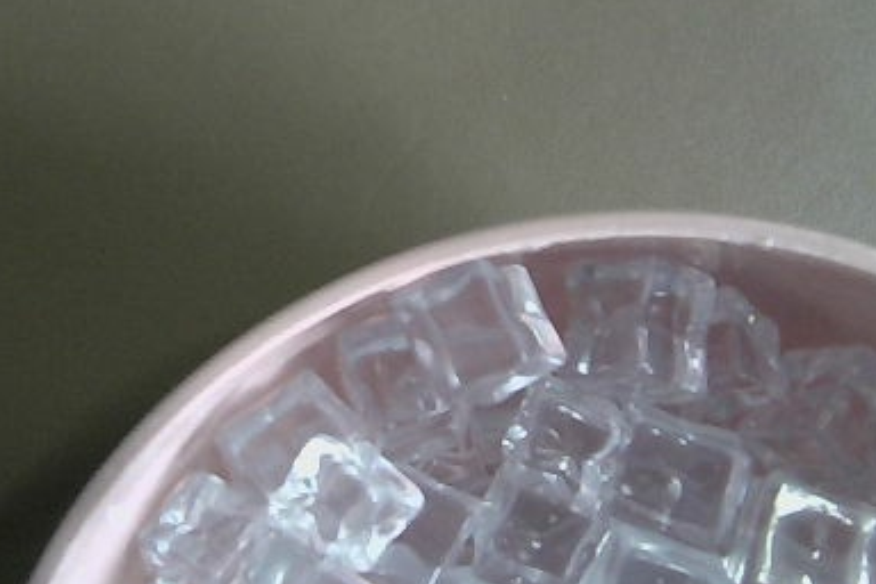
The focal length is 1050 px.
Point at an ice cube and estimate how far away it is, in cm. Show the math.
Position in the image: (345, 498)
Edges: (293, 465), (397, 535)
Size in the image = sqrt((397 - 293)^2 + (535 - 465)^2) = 125 px
Real size: about 2.3 cm
Depth = focal length * real size / size in the image = 1050 * 2.3 / 125 = 19.3 cm
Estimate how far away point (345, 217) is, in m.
0.249
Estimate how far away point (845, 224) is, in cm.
25.0
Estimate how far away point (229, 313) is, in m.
0.252
